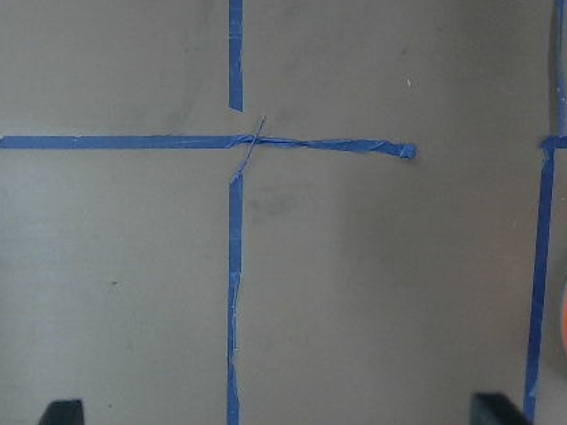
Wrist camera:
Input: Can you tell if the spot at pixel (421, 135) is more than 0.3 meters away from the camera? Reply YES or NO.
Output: YES
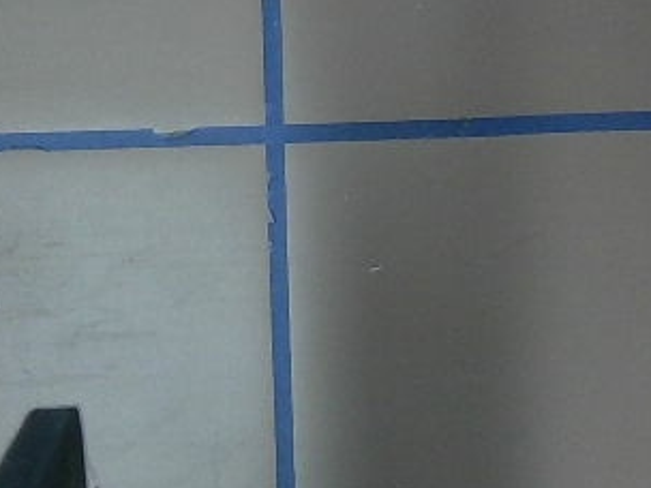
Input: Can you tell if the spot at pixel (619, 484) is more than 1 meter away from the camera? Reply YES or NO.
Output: NO
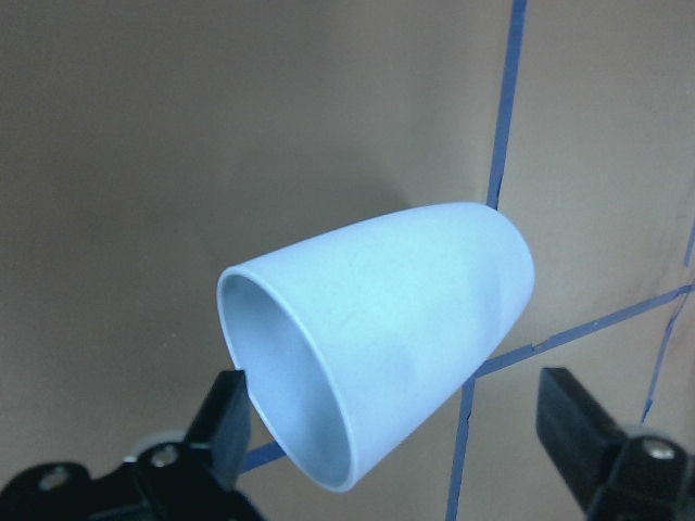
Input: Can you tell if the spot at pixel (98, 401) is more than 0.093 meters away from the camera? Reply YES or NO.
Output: YES
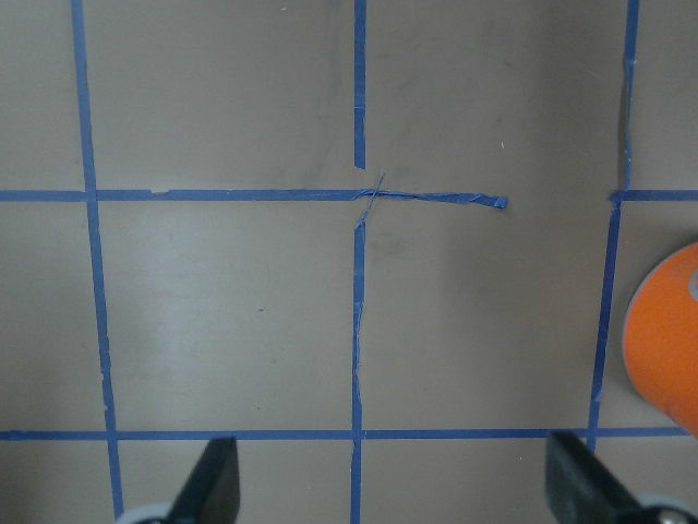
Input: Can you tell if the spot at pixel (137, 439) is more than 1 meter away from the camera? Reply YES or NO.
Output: NO
